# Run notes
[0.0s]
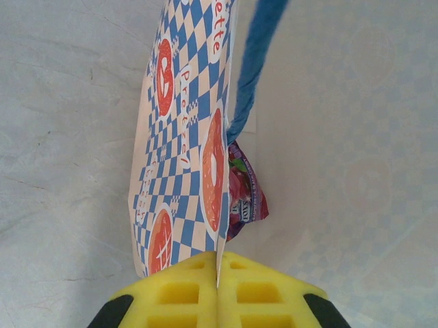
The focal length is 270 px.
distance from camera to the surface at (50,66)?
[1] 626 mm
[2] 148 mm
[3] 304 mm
[3]
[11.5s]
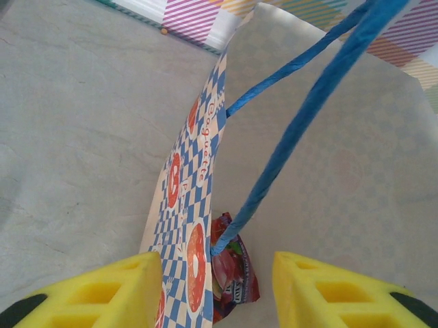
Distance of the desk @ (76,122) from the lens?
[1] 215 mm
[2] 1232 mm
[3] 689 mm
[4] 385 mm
[4]
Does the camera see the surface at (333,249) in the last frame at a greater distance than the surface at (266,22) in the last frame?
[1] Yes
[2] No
[1]
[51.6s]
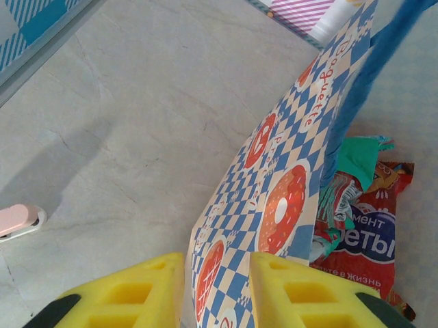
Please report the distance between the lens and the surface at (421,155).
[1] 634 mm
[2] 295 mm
[2]
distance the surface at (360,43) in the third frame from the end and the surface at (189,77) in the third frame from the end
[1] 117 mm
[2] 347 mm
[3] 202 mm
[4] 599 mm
[3]
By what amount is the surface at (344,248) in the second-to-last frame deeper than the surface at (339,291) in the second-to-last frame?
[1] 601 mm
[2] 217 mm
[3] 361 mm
[2]
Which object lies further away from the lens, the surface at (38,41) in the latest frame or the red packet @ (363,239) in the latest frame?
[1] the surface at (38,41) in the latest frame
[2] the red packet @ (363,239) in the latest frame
[1]
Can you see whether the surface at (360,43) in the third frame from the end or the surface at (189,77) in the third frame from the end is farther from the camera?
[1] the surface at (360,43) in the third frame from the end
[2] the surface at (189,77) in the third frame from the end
[1]
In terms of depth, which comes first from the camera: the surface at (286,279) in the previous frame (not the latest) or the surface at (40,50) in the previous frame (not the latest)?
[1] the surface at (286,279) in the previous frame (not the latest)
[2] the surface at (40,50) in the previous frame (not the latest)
[1]
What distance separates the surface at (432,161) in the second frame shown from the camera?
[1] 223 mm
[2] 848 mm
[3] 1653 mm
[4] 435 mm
[1]
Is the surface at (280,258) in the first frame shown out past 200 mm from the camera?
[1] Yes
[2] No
[1]
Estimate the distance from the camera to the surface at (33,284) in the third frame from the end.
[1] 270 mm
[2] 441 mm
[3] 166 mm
[1]
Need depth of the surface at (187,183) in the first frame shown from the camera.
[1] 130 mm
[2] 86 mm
[1]
